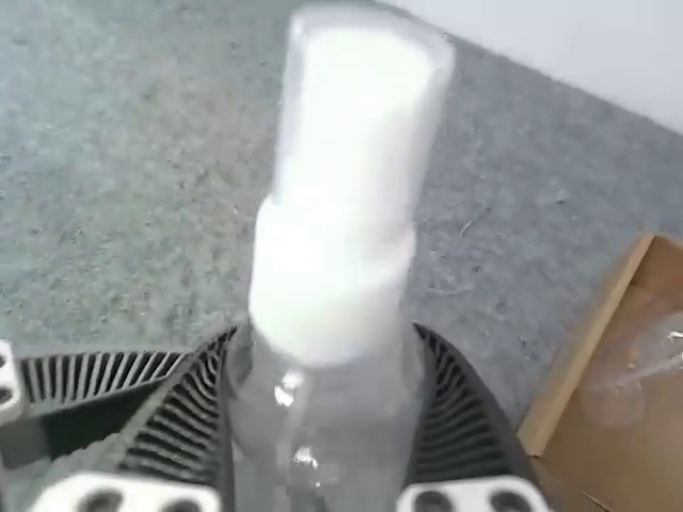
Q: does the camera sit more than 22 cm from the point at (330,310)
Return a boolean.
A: False
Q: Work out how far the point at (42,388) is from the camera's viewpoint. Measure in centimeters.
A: 14.3 cm
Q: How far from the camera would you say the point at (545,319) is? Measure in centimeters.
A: 35.2 cm
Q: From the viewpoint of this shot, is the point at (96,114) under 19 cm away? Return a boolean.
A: False
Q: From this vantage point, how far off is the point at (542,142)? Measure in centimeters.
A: 45.6 cm
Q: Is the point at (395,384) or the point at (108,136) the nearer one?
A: The point at (395,384)
